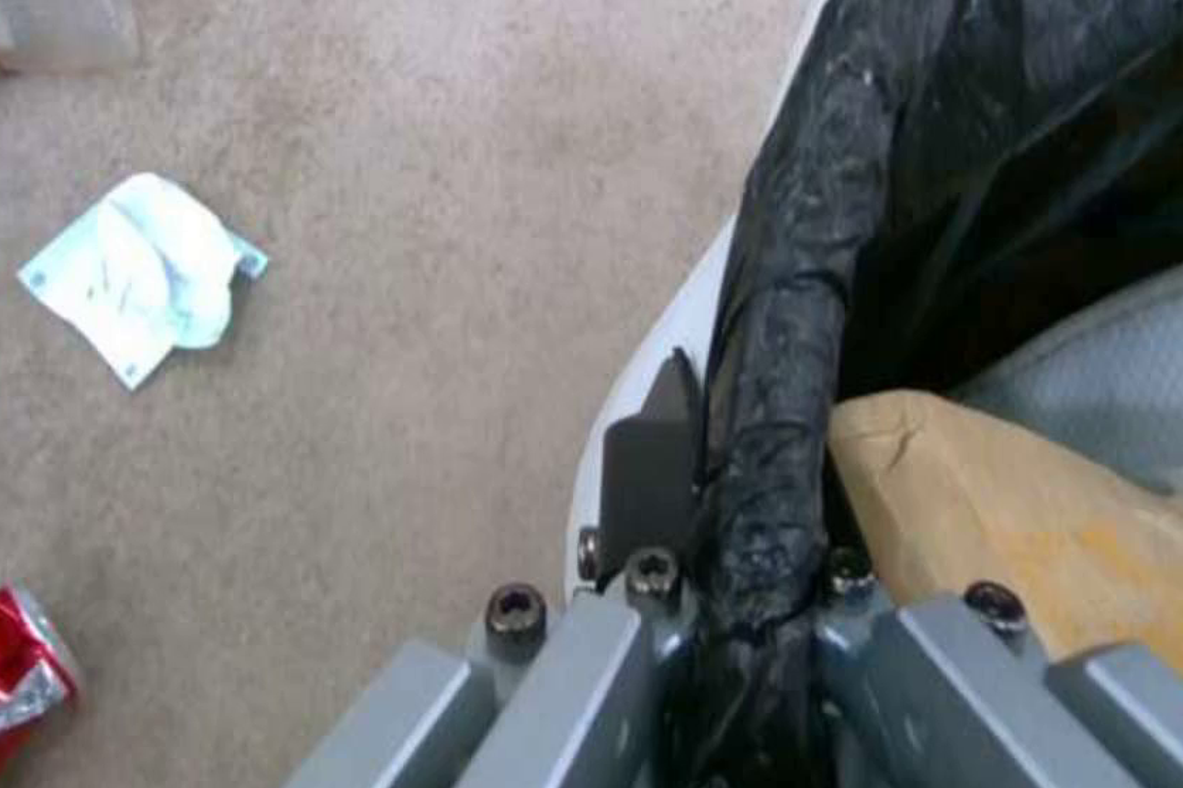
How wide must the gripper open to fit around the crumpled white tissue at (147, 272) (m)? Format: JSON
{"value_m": 0.110}

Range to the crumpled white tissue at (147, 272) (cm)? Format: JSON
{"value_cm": 42.8}

